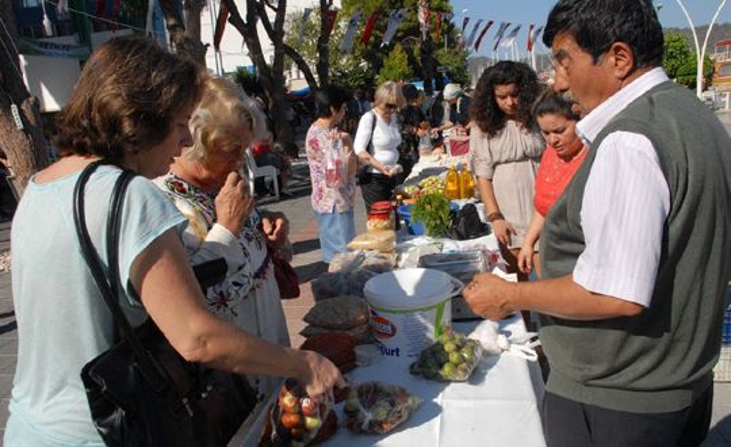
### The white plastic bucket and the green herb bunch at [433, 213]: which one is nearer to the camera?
white plastic bucket

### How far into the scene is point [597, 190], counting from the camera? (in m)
2.03

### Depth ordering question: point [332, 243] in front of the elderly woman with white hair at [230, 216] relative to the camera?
Nope.

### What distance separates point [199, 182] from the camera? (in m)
2.69

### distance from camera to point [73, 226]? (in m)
1.95

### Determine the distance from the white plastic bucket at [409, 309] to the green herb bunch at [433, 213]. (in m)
1.46

